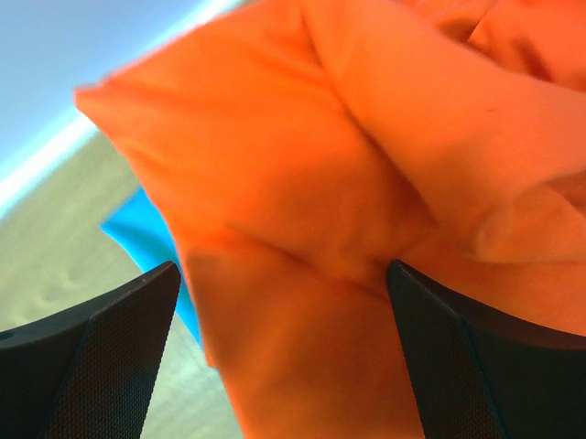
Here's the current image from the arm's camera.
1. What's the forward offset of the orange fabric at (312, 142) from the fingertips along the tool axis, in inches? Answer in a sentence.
Counting only the direction the gripper points, the orange fabric is ahead of the jaw tips by 1.5 inches.
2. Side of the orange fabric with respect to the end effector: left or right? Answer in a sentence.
To bring the tool in line with the orange fabric, nudge it right.
